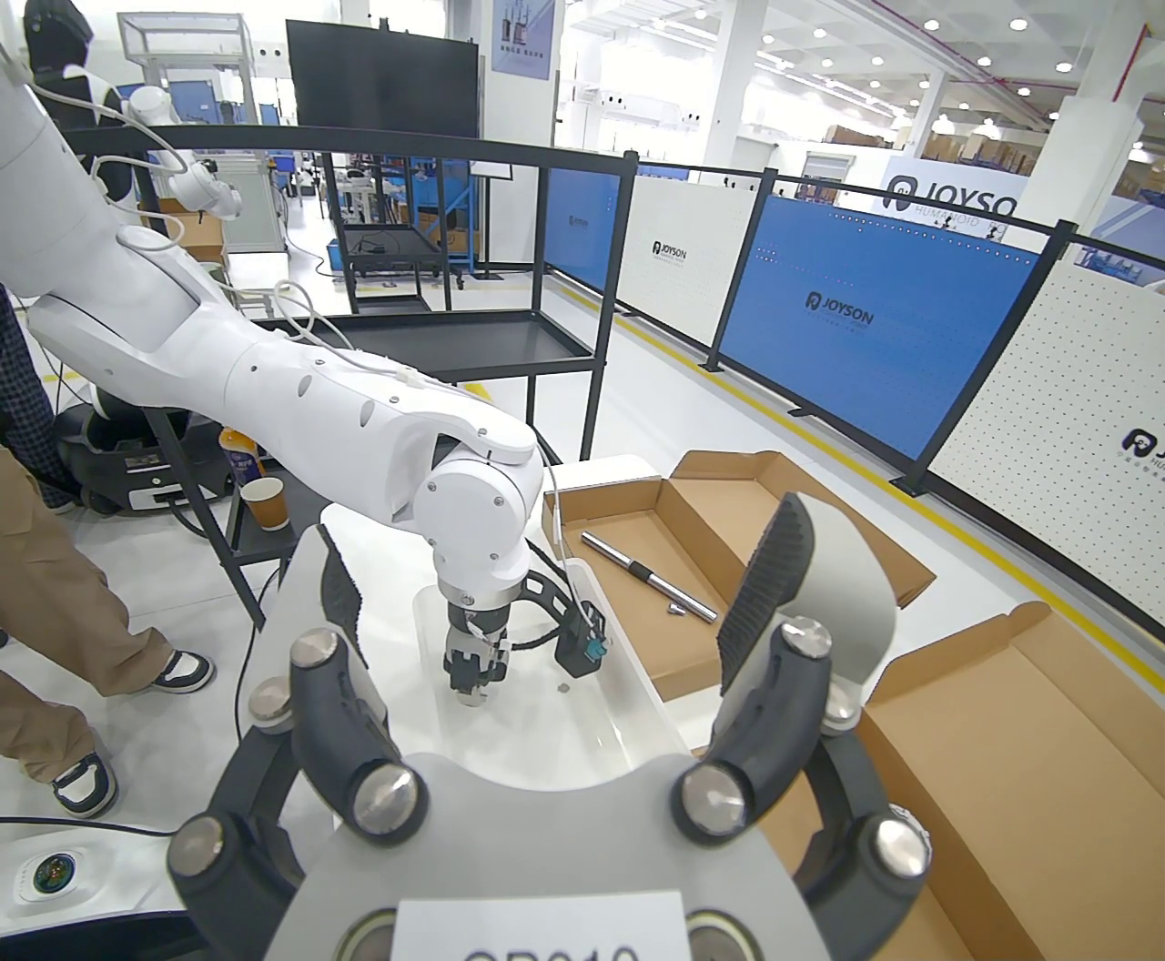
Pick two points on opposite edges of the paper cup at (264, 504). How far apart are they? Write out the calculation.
Real size ≈ 9.5 cm
Opposite edges: (260, 478), (268, 529)
Size in pixels = √((268 - 260)² + (529 - 478)²) = 52 px
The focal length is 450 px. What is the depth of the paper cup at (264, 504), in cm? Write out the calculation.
Depth = focal length · real size / size in pixels = 450 · 9.5 / 52 = 82.2 cm
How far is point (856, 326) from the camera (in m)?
1.867
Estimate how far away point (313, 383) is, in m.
0.262
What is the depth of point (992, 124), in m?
3.258
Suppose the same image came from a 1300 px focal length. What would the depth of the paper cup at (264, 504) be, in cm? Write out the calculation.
Depth = focal length · real size / size in pixels = 1300 · 9.5 / 52 = 237.5 cm
